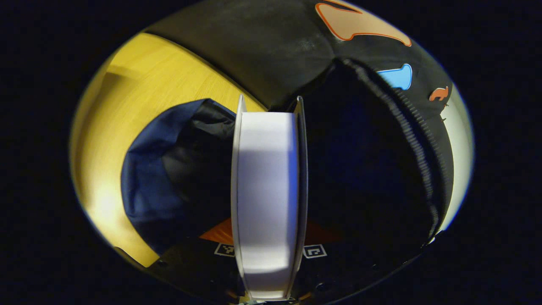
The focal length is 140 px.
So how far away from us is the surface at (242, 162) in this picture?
0.080 m

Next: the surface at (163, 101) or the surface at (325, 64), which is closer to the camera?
the surface at (163, 101)

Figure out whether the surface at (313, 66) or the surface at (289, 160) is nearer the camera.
the surface at (289, 160)

